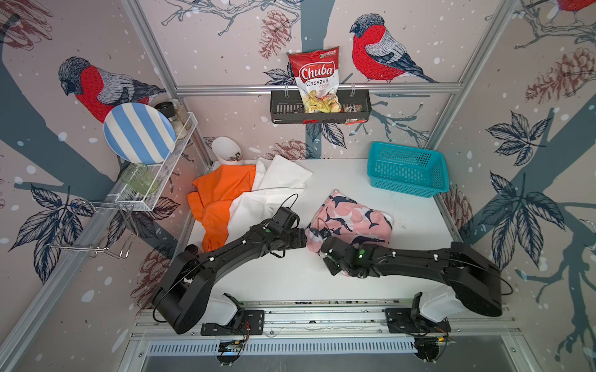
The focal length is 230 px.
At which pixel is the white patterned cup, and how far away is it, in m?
(227, 152), 1.123 m
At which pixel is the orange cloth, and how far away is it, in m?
(214, 193), 1.075 m
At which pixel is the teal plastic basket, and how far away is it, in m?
(417, 171), 1.179 m
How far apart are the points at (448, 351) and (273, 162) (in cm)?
97.3
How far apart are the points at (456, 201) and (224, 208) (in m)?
1.053
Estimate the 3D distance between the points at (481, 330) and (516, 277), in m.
0.208
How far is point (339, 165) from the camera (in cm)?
123.3
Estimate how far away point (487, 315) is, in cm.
44.6
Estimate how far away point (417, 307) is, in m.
0.650
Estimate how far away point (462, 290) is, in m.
0.430
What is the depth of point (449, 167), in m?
1.068
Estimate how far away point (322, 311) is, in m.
0.786
